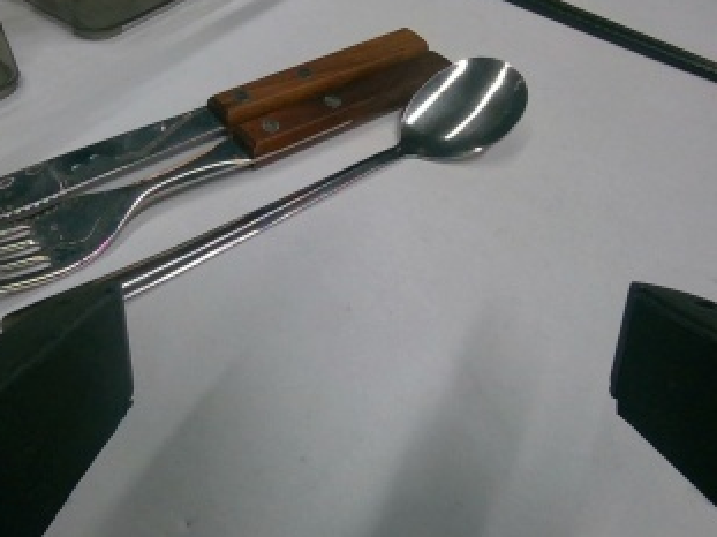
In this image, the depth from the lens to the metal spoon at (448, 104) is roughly 18.4cm.
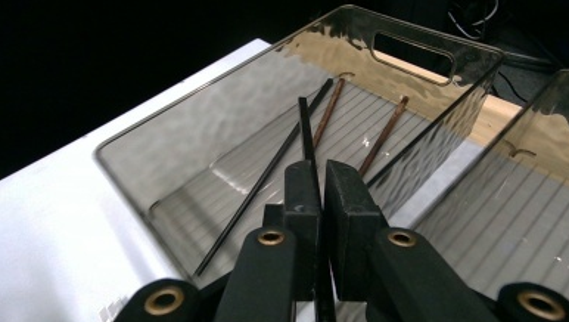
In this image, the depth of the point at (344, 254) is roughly 7.4cm.
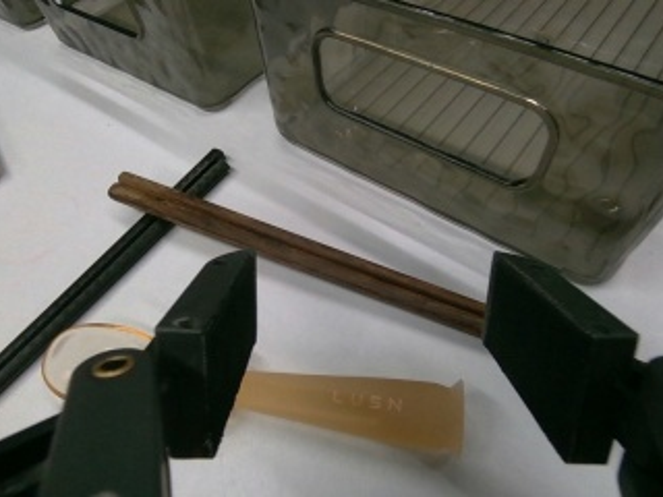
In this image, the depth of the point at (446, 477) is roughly 12.7cm.
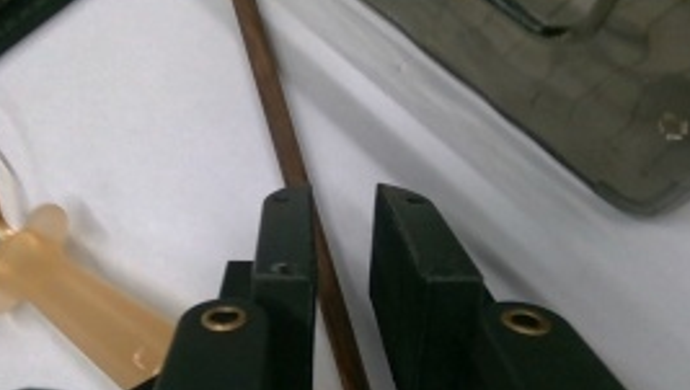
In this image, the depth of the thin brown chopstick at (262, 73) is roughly 14.1cm.
